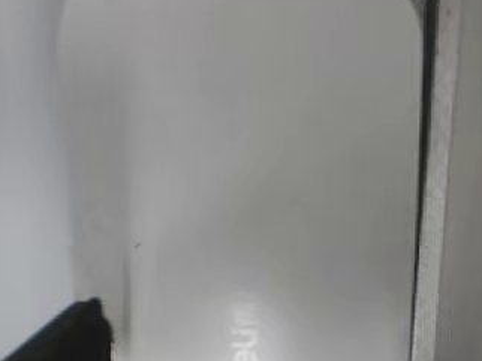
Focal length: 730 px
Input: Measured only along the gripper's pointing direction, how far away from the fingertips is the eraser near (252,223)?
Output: 2.2 centimeters.
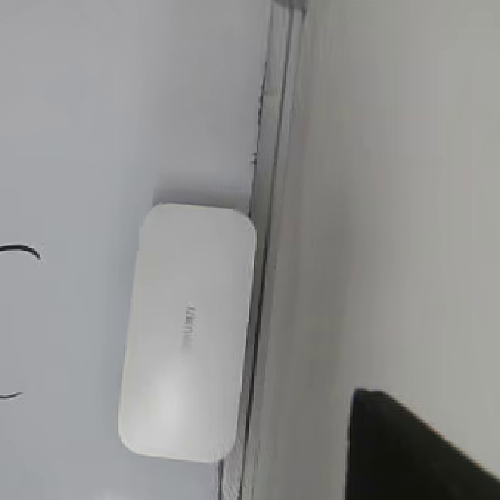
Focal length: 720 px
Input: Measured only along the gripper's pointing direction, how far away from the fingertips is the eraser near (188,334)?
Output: 25.2 centimeters.
